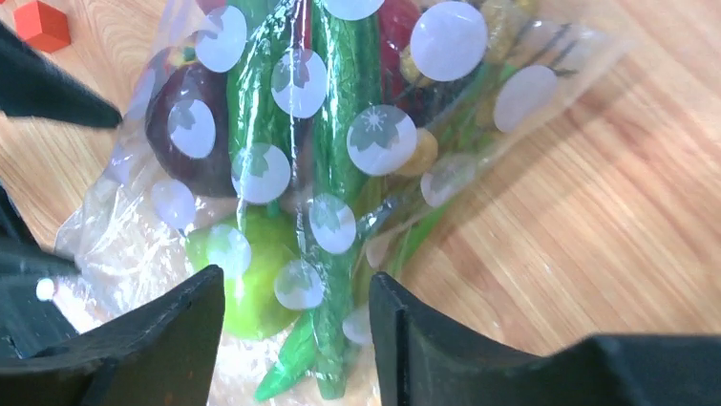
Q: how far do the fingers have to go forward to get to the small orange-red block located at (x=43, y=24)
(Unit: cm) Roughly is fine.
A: The approach depth from the fingertips to the small orange-red block located at (x=43, y=24) is about 22 centimeters.
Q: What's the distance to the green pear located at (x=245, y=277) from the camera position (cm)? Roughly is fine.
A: From where the picture was taken, the green pear located at (x=245, y=277) is about 19 centimeters away.
